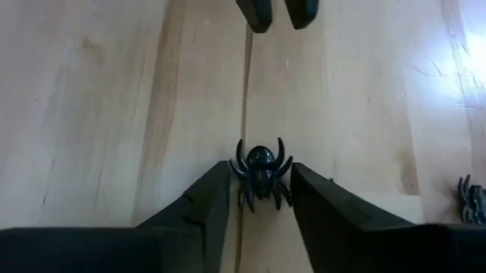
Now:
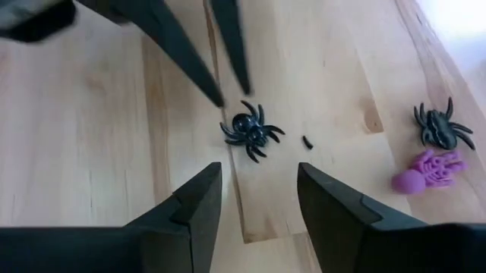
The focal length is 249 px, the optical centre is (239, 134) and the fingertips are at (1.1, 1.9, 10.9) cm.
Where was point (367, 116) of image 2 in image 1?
[405, 175]
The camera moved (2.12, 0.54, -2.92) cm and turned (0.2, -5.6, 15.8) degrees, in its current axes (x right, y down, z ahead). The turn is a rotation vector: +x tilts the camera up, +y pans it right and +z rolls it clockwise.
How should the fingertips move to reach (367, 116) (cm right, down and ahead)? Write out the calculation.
Same point in image 1: (405, 175)
Lens distortion: small
Corrected for the turn = (405, 175) rotated by (-0.2, 5.6, -15.8) degrees = (448, 125)
Shift in x = 448 - 367 = 81 px
Pixels from centre = 448 - 239 = 209 px
Depth = (focal length * move right - pixels from centre * move ahead) / shift = (249 * 2.12 - 209 * (-2.92)) / 81 = (527.88 - (-610.28)) / 81 = 1138.16 / 81 = 14.1 cm
Right of the camera = (x - centre x) * depth / focal length = (367 - 239) * 14.1 / 249 = 7.2 cm
Down from the camera = (y - centre y) * depth / focal length = (116 - 134) * 14.1 / 249 = -1.0 cm
From the fingertips = (right, down, depth) - fingertips = (7.2, -1.0, 14.1) - (1.1, 1.9, 10.9) = (6.1, -2.9, 3.2) cm
Between the fingers? no
